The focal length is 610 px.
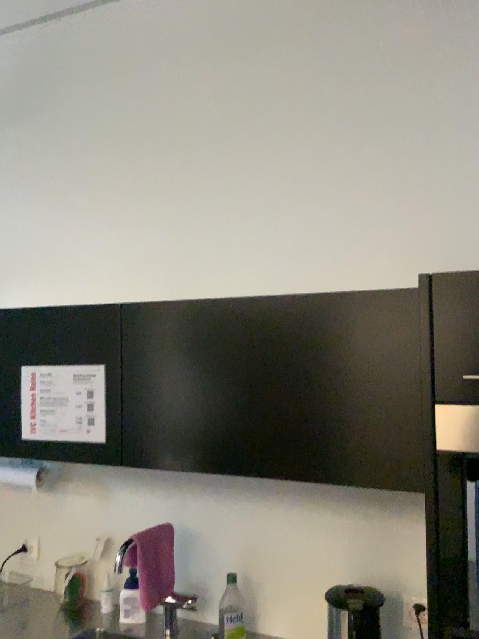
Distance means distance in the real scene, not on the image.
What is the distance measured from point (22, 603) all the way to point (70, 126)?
5.68ft

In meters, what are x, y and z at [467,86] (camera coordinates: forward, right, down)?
(1.62, 0.61, -0.63)

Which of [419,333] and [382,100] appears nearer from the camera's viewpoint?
[419,333]

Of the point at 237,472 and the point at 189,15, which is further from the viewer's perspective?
the point at 189,15

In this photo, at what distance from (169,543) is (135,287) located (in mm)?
821

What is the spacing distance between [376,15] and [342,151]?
1.30 feet

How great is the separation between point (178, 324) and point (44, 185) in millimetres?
1005

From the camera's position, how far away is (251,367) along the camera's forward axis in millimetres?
1486

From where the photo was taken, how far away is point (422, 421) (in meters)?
1.07

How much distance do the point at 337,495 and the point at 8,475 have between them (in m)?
1.17

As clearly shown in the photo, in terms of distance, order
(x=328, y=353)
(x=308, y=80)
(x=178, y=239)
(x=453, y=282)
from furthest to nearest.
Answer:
(x=178, y=239), (x=308, y=80), (x=328, y=353), (x=453, y=282)

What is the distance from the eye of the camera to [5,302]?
2.28 meters

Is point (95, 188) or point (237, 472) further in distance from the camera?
point (95, 188)

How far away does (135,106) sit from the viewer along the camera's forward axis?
2077 millimetres

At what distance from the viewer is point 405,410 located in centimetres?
129

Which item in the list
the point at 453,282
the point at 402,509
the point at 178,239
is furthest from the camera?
the point at 178,239

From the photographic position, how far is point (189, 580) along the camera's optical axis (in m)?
1.92

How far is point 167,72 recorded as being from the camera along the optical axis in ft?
6.66

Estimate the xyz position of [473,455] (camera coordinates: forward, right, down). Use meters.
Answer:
(1.03, 0.40, 0.23)

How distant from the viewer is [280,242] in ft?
6.03

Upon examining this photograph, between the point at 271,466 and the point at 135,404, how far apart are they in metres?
0.41

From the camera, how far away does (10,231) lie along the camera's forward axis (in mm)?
2302

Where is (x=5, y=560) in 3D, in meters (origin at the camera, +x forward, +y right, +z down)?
(2.25, -0.87, 0.89)
